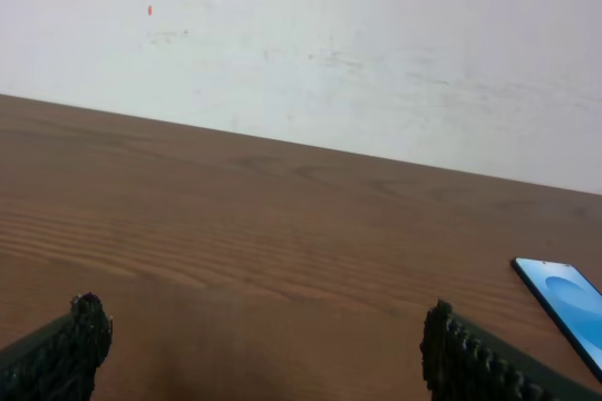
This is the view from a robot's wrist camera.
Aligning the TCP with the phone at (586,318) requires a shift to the right.
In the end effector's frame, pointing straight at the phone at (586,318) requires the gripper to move down.
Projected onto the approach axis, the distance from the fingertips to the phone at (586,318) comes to 193 millimeters.
